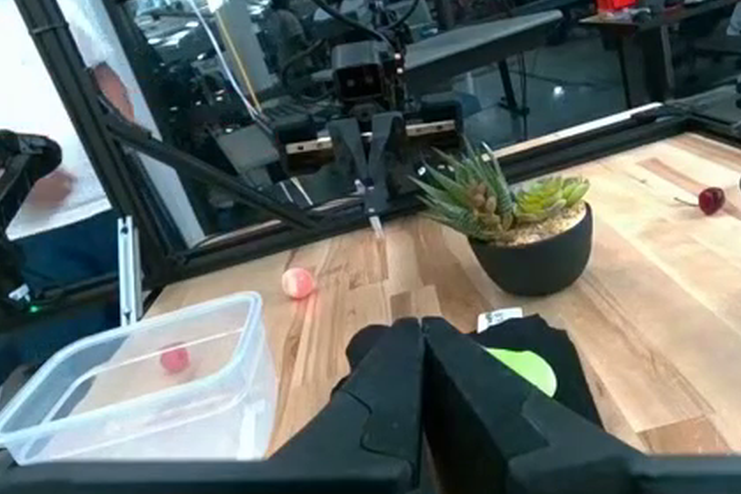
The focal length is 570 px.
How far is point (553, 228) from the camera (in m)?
0.443
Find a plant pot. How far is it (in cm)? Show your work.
Pixel: (533, 269)
Edge pixels: (487, 274), (590, 243)
Apparent size = sqrt((590 - 487)**2 + (274 - 243)**2) = 108 px
Physical size ~ 8.5 cm
Depth = focal length * physical size / apparent size = 570 * 8.5 / 108 = 44.9 cm
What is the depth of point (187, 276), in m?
0.795
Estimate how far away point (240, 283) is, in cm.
71.6
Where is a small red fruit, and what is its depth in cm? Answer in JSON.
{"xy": [710, 198], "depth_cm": 51.0}
